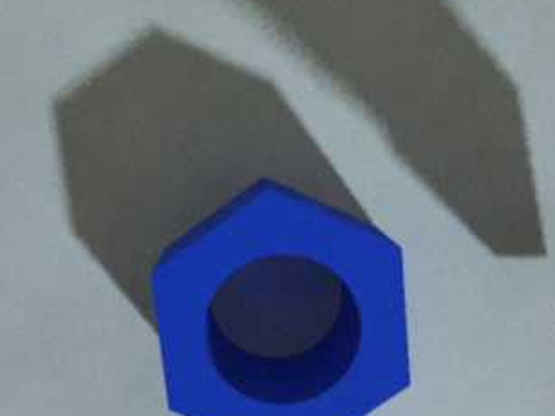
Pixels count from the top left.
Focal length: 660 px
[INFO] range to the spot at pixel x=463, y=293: 125 millimeters
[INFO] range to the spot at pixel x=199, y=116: 117 millimeters
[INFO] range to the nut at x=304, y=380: 112 millimeters
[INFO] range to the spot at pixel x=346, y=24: 116 millimeters
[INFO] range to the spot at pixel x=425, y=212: 122 millimeters
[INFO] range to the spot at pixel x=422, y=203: 122 millimeters
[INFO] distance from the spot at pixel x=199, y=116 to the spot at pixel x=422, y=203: 43 millimeters
